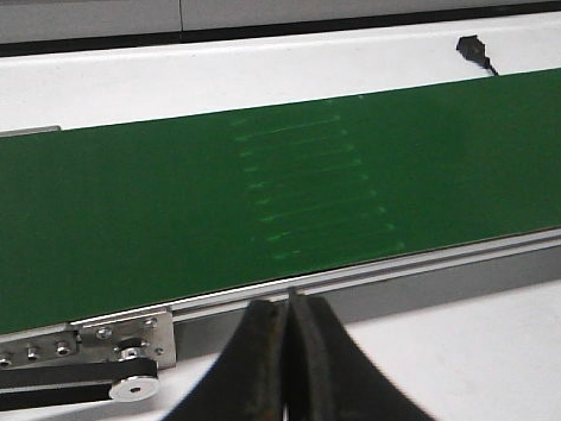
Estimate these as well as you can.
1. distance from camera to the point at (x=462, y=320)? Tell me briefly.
40.3 cm from the camera.
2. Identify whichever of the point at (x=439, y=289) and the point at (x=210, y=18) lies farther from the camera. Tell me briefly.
The point at (x=210, y=18), it's more distant.
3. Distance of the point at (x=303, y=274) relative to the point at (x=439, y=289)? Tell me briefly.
Looks like 10.5 cm.
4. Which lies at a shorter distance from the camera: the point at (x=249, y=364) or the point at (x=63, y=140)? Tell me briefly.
the point at (x=249, y=364)
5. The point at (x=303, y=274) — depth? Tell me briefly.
The point at (x=303, y=274) sits about 33.9 cm away.
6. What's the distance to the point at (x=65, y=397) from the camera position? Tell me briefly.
The camera is 31.8 cm from the point at (x=65, y=397).
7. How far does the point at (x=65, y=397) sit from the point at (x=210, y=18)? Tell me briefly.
Roughly 38.8 cm.
